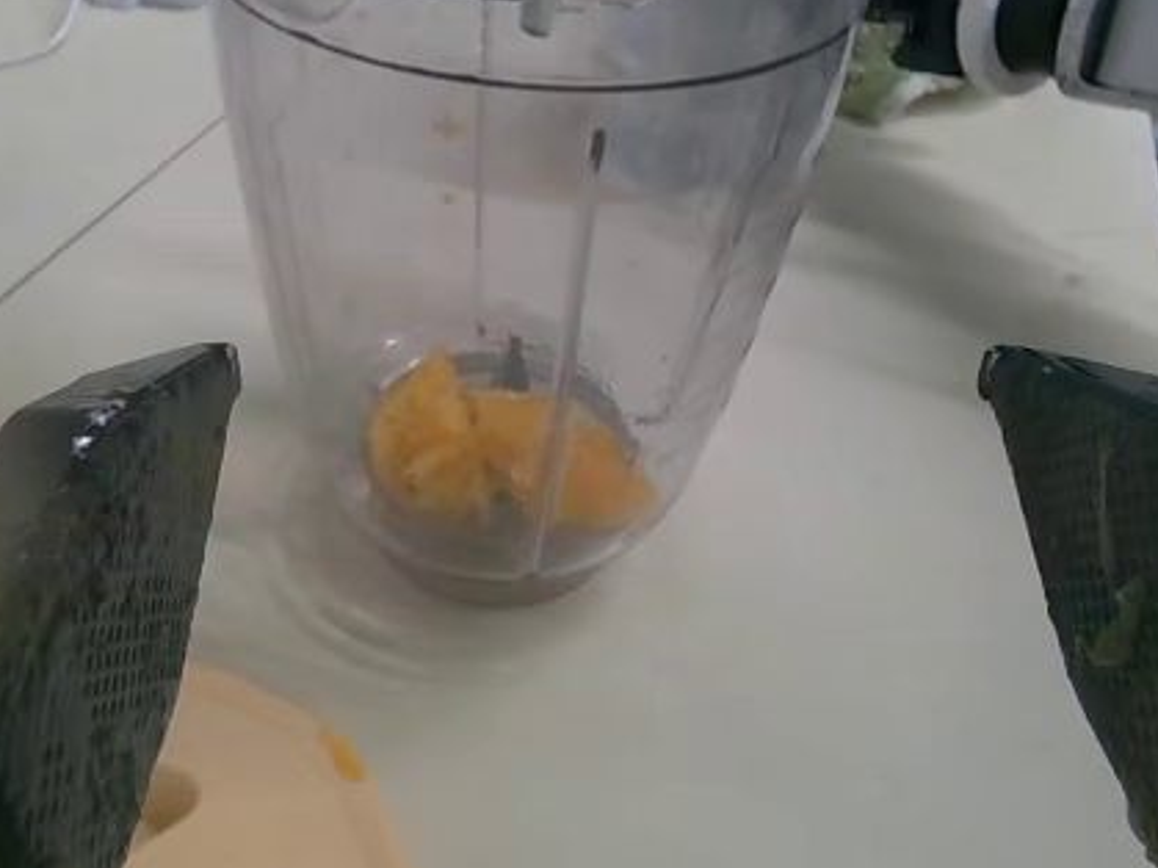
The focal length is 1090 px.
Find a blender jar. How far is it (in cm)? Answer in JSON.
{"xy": [540, 9], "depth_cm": 14.9}
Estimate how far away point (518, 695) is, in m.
0.251
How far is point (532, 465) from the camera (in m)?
0.222
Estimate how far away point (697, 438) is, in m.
0.251
